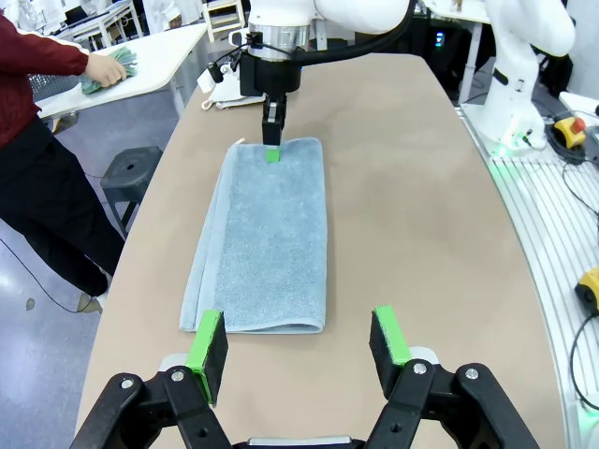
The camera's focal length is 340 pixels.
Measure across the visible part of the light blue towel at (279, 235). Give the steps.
True size ~ 18.0 cm
Endpoints: (201, 234), (326, 236)
Apparent size = sqrt((326 - 201)**2 + (236 - 234)**2) = 125 px
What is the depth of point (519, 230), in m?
0.602
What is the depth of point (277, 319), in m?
0.390
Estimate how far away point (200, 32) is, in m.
1.129
